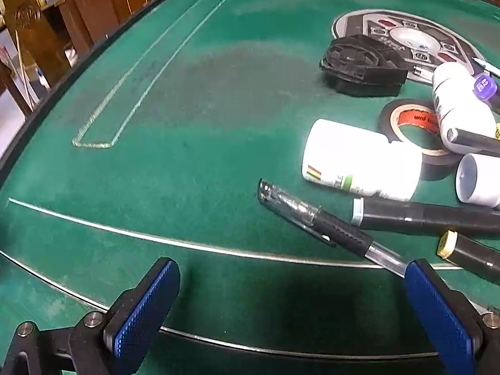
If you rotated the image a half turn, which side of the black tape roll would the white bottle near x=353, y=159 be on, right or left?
right

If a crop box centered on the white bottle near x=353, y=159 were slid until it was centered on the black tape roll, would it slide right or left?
right

